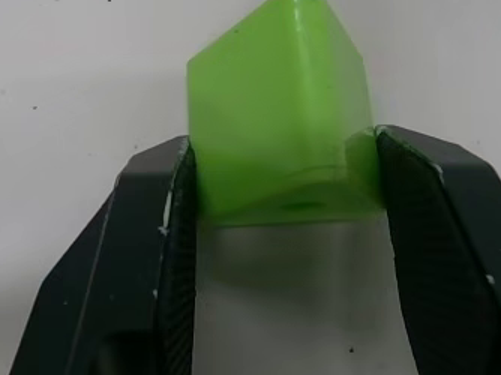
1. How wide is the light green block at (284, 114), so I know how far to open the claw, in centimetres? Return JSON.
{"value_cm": 2.9}
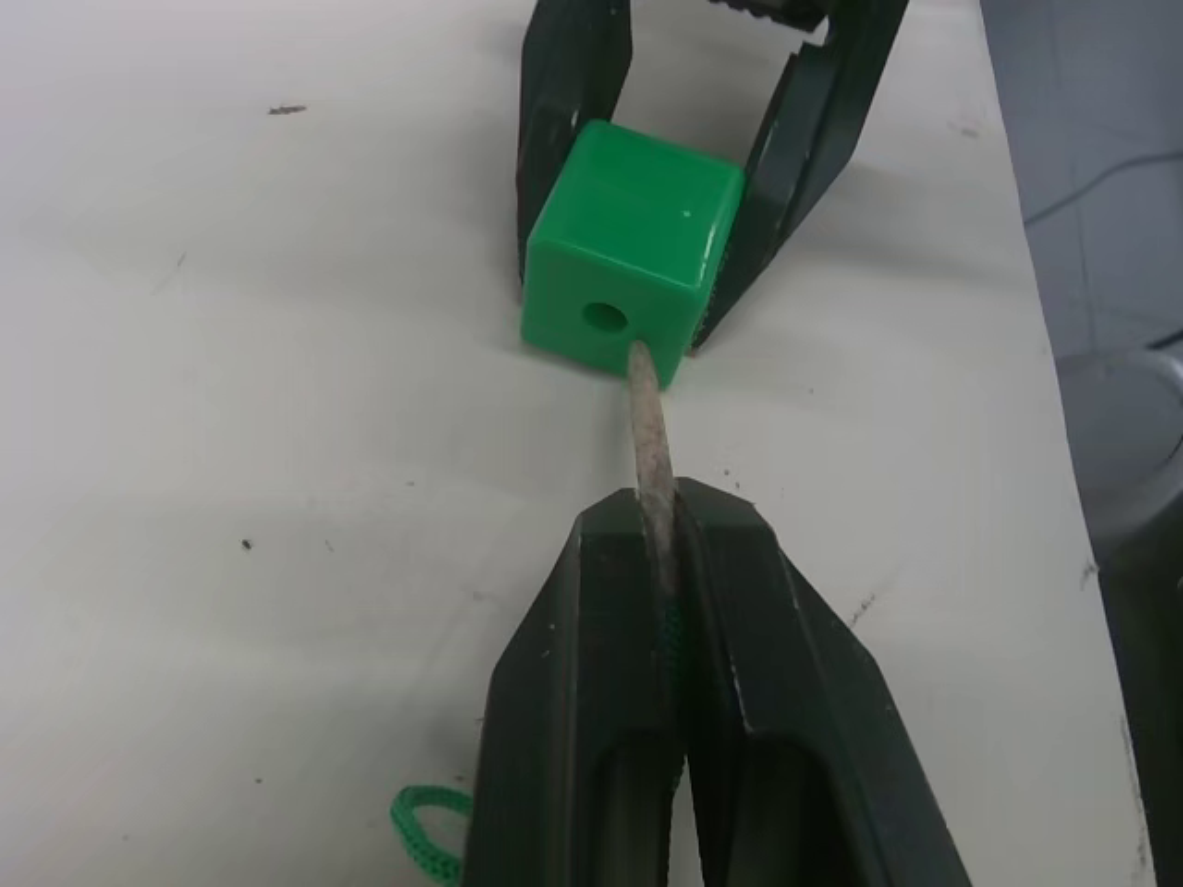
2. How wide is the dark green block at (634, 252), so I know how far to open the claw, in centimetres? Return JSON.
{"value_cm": 2.9}
